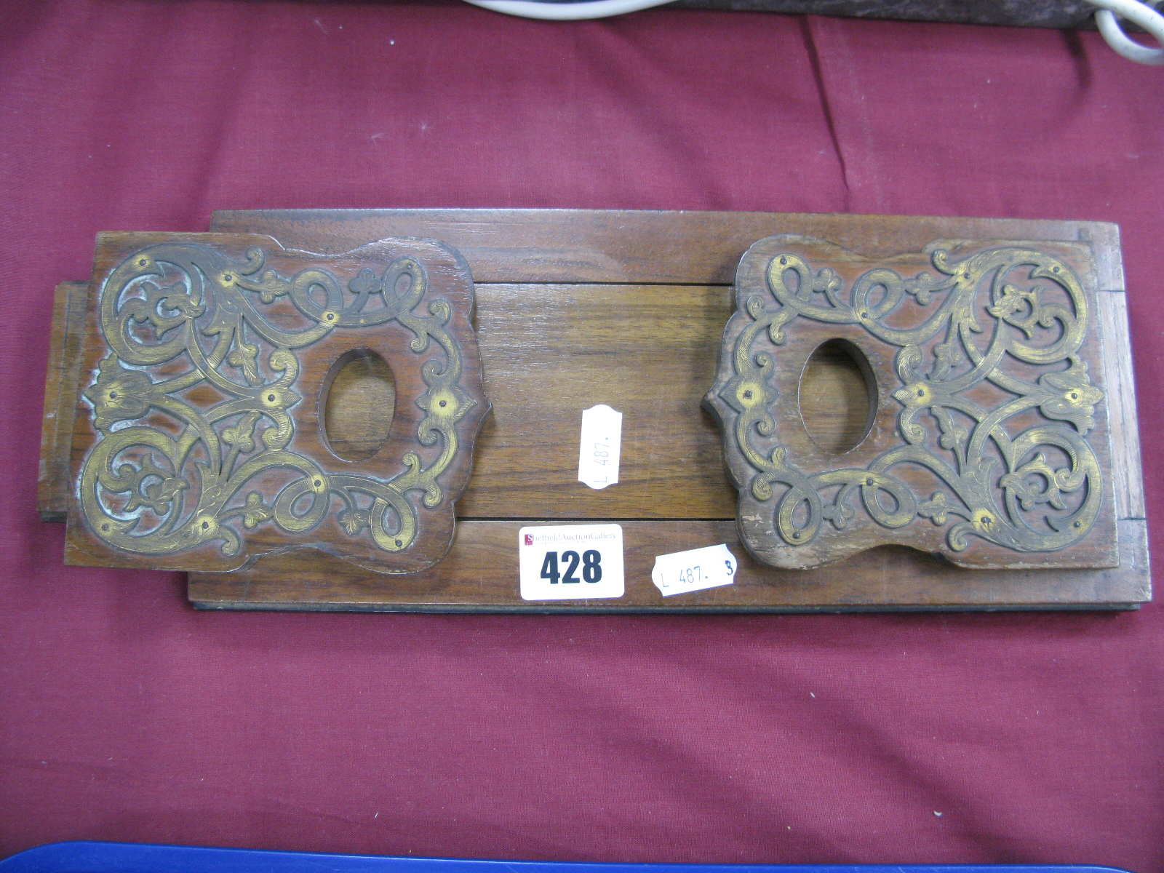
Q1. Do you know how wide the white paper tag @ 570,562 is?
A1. about 1.5 inches

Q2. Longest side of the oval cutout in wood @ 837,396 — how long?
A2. about 1.6 inches

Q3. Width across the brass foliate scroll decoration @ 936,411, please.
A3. about 5.4 inches

